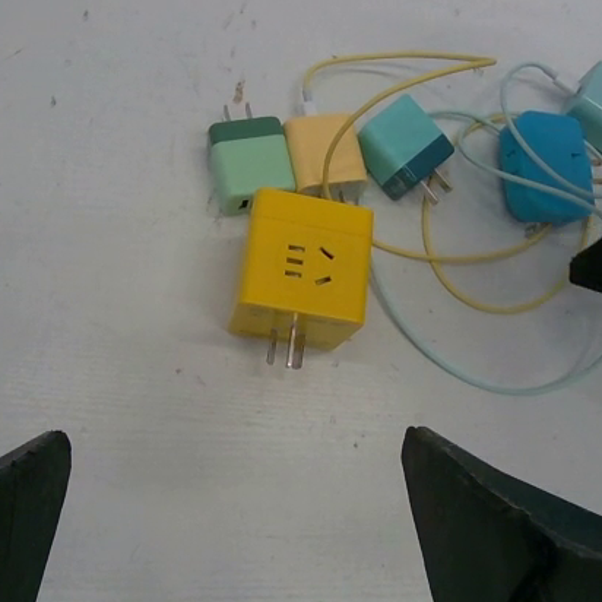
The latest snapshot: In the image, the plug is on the right.
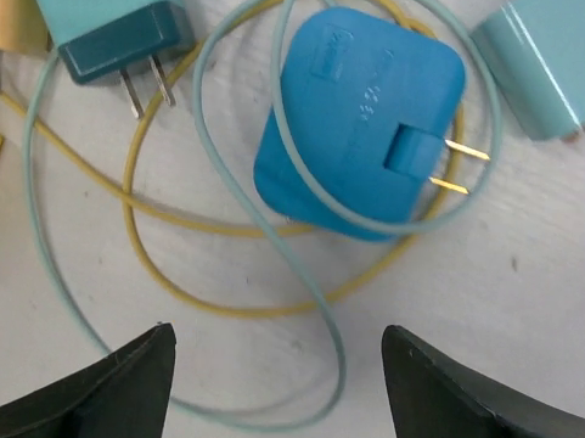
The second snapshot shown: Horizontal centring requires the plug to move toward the right.
